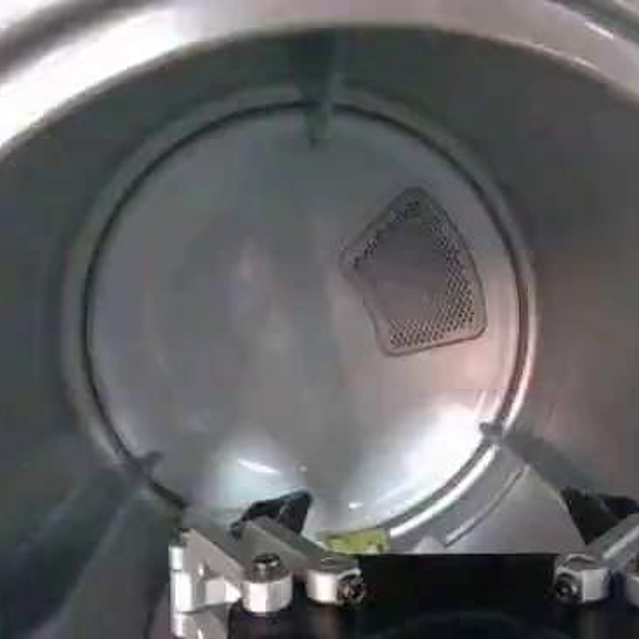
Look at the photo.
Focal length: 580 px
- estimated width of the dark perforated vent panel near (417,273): 152mm
